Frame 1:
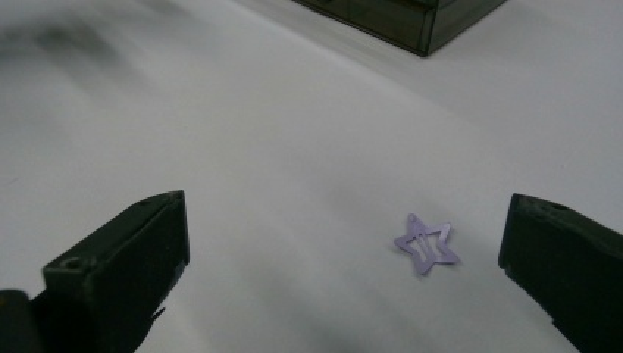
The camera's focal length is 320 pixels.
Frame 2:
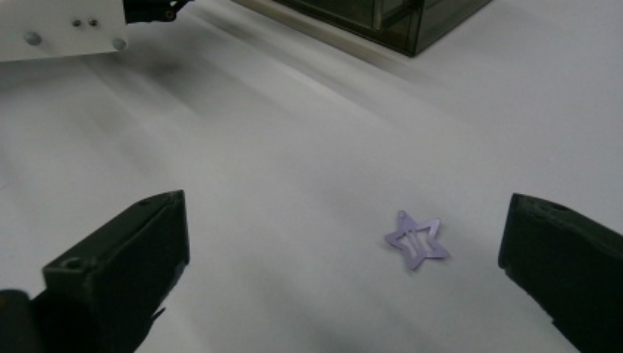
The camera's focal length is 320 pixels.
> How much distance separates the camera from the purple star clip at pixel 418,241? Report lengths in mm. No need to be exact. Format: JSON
{"result_mm": 151}
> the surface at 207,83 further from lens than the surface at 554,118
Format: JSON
{"result": true}
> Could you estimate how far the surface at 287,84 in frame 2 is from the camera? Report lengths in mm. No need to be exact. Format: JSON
{"result_mm": 235}
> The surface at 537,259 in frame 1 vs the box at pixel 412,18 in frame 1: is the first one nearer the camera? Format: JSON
{"result": true}
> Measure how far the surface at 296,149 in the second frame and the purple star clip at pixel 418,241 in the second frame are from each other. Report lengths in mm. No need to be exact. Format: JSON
{"result_mm": 88}
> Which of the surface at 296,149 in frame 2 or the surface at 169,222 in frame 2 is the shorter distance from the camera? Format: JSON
{"result": "surface at 169,222 in frame 2"}
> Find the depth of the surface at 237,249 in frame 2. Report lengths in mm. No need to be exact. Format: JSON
{"result_mm": 158}
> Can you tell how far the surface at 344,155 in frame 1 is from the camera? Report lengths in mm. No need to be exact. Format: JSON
{"result_mm": 188}
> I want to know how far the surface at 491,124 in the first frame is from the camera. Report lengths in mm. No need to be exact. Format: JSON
{"result_mm": 193}
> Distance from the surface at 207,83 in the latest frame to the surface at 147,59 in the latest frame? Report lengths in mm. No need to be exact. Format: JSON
{"result_mm": 76}
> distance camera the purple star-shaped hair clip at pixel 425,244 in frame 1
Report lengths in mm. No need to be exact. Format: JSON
{"result_mm": 150}
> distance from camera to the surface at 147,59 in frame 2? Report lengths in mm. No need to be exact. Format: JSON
{"result_mm": 277}
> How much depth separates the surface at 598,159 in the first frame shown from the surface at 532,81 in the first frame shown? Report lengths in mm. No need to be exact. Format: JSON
{"result_mm": 43}
